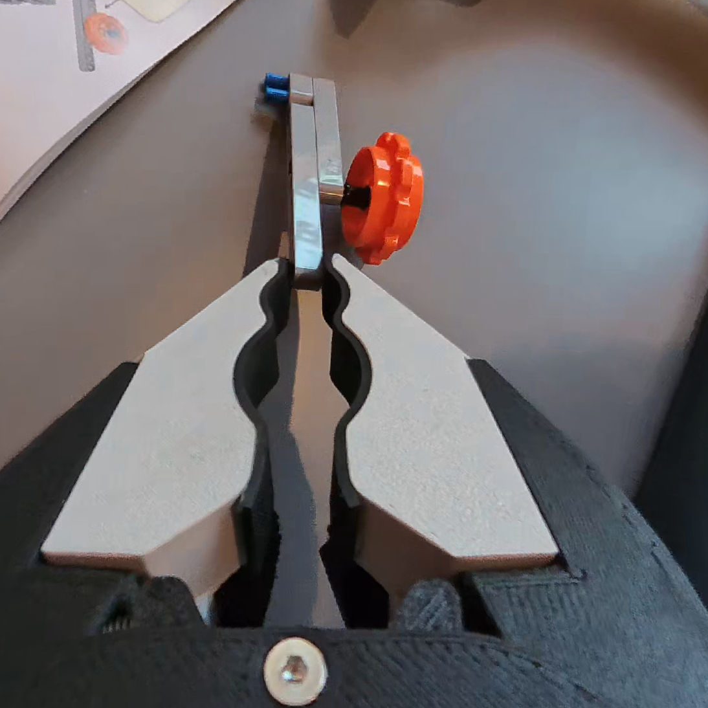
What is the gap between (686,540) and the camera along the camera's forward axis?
19.7cm

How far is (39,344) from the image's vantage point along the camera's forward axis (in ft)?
0.444

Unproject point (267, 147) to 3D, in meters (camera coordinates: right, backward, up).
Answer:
(-0.030, -0.169, 0.072)

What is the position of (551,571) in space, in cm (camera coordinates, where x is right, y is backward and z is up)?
(2.3, -6.8, -2.5)

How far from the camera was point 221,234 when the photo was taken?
0.159 meters

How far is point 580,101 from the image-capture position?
0.233 m

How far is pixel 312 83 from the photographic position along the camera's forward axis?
0.559ft

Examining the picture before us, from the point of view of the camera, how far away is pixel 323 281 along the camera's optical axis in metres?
0.138

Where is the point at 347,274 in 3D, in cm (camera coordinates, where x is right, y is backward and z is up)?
(-0.2, -12.1, 2.0)

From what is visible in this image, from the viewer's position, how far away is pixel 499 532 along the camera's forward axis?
71 millimetres

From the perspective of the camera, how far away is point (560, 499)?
0.076m

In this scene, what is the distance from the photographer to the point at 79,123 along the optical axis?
0.440 ft

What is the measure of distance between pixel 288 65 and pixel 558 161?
0.121 m
